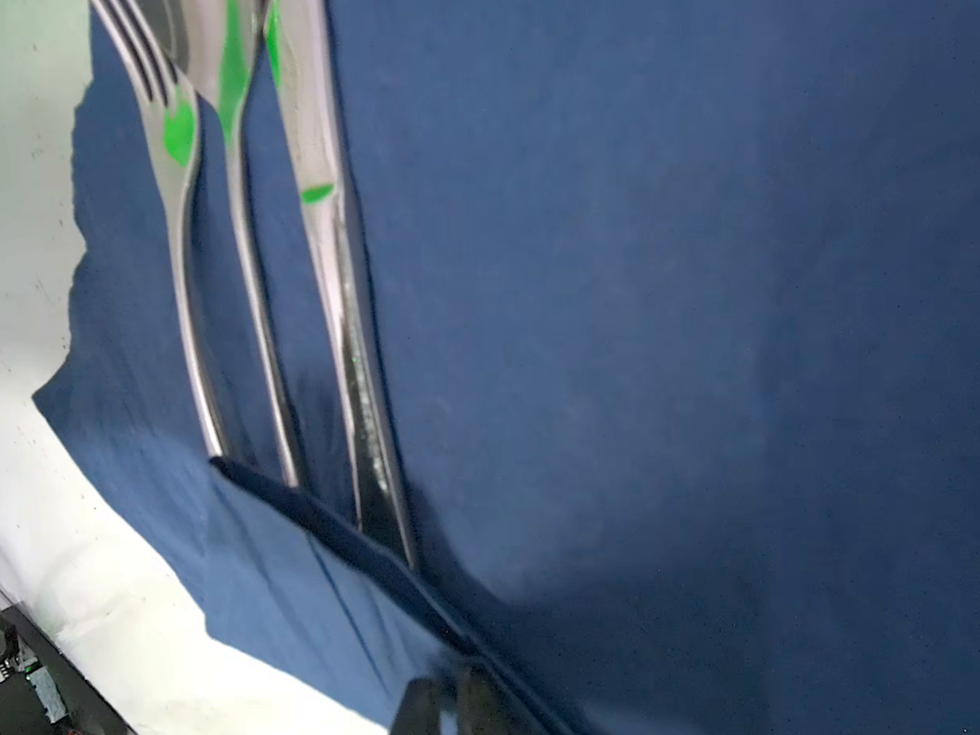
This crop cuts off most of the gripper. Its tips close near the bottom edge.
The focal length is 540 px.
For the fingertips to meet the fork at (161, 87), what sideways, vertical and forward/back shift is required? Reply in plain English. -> Approximately 5.7 centimetres to the left, 9.1 centimetres up and 6.7 centimetres forward.
